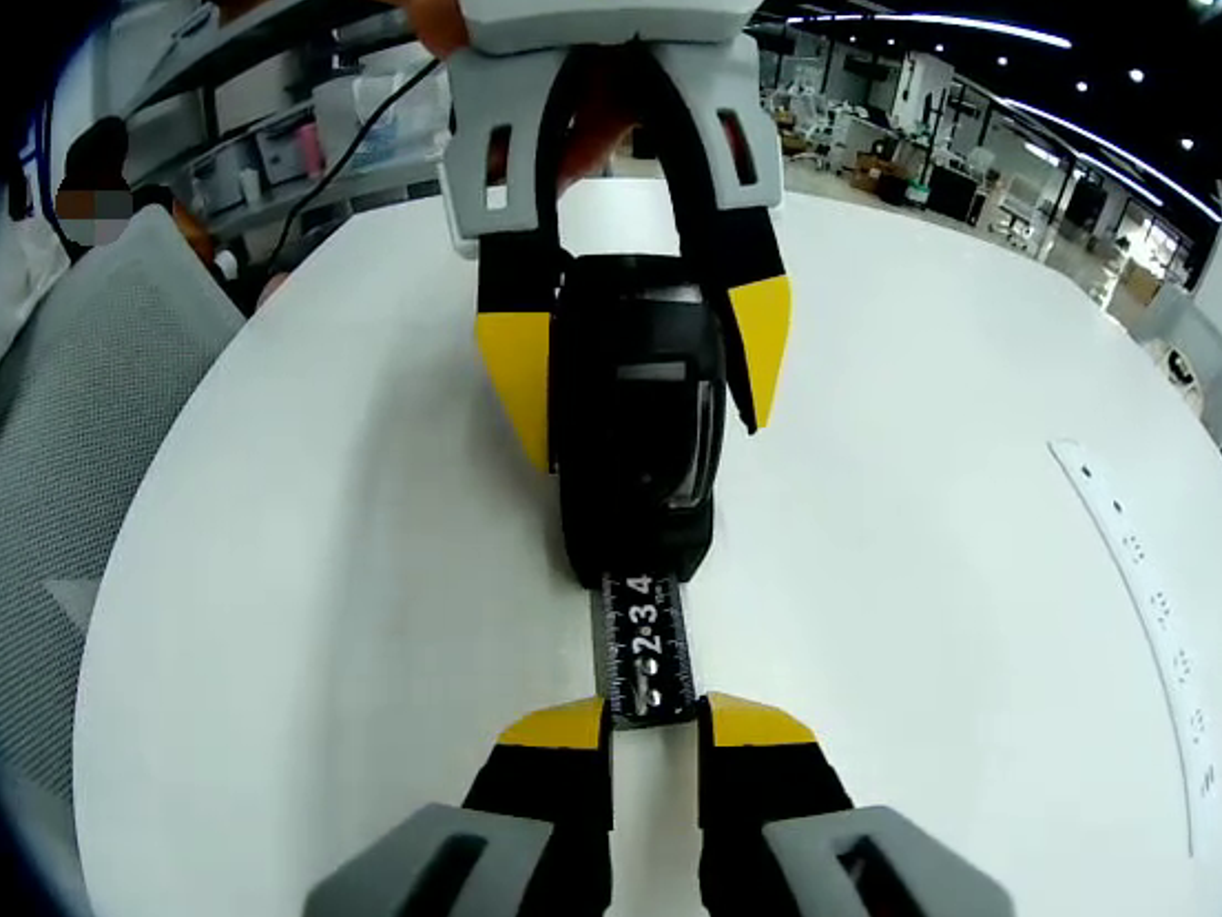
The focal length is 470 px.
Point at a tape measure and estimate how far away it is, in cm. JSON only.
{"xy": [643, 619], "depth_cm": 12.9}
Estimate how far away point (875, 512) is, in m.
0.176
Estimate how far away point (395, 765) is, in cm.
10.1
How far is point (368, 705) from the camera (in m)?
0.111
